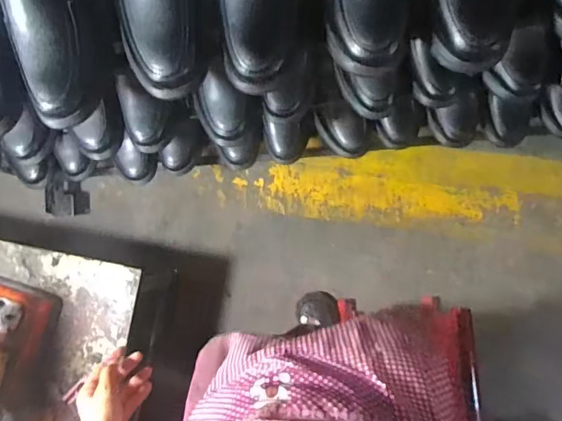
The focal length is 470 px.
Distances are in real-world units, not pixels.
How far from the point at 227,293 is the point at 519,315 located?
0.805 meters

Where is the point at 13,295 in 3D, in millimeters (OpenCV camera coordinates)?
(-542, 173, 919)

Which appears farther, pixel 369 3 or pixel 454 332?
pixel 454 332

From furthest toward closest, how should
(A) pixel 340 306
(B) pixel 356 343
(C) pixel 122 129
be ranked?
(A) pixel 340 306
(C) pixel 122 129
(B) pixel 356 343

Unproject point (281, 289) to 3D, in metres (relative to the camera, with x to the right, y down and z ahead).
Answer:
(0.000, 0.226, 1.352)

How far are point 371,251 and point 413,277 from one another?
0.437 feet

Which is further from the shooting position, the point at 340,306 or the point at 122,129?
the point at 340,306

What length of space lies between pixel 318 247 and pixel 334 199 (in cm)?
14.5

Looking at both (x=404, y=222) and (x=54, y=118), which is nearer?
(x=54, y=118)

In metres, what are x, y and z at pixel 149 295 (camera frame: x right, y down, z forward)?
(-0.342, 0.219, 1.195)

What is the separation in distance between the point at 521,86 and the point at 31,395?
3.600 ft

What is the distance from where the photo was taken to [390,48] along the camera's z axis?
1.640ft

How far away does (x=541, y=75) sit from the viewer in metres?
0.714

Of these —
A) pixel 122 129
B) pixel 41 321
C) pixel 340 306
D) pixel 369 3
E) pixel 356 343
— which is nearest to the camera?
pixel 369 3

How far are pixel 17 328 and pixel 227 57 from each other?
715 mm

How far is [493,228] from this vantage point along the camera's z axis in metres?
1.324

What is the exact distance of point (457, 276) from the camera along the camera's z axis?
1.338m

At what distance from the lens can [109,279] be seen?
966mm

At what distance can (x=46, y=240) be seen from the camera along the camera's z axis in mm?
1315

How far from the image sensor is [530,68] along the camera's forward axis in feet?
2.335

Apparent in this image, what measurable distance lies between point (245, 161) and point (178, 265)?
0.514 metres

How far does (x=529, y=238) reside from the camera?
1310 millimetres

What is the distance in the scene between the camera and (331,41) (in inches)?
20.55
